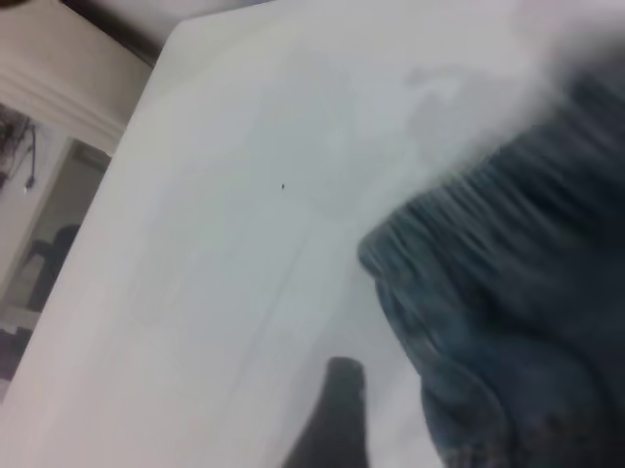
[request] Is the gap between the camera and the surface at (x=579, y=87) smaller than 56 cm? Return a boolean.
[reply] true
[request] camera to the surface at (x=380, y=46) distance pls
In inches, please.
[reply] 17.3 in
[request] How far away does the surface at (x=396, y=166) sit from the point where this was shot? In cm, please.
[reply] 37.6 cm
